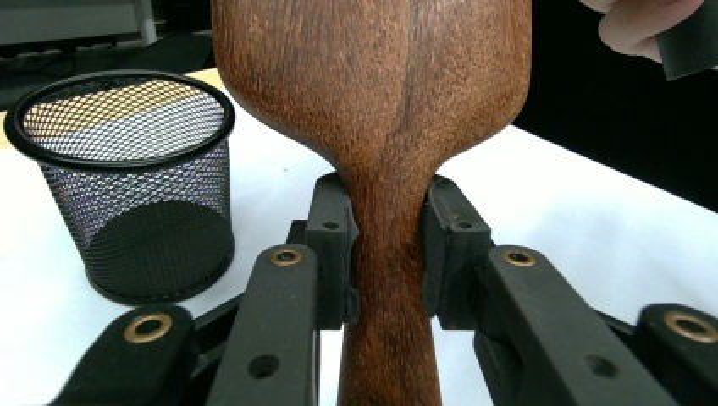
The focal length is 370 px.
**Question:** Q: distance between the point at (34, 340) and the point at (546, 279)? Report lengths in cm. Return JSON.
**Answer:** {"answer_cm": 22.7}

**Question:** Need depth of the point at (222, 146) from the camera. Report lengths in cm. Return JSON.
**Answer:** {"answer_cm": 17.0}

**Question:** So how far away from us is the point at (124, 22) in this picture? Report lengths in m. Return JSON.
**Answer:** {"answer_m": 1.458}

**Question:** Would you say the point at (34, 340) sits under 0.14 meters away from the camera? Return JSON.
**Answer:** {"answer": false}

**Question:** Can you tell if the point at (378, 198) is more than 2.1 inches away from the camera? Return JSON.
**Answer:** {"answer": true}

